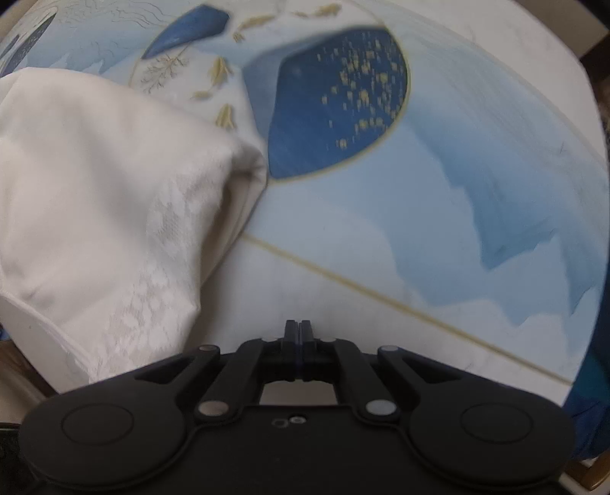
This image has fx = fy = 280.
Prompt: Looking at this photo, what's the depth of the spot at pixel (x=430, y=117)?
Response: About 18.3 centimeters.

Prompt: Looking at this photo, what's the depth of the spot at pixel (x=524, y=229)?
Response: About 18.7 centimeters.

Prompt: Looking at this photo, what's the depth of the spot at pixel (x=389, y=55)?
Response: About 17.9 centimeters.

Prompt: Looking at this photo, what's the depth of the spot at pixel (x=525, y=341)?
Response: About 17.6 centimeters.

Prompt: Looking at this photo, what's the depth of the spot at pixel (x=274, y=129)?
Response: About 17.2 centimeters.

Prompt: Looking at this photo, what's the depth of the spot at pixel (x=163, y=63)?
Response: About 17.3 centimeters.

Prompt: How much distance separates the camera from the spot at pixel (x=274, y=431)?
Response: The spot at pixel (x=274, y=431) sits about 5.4 centimeters away.

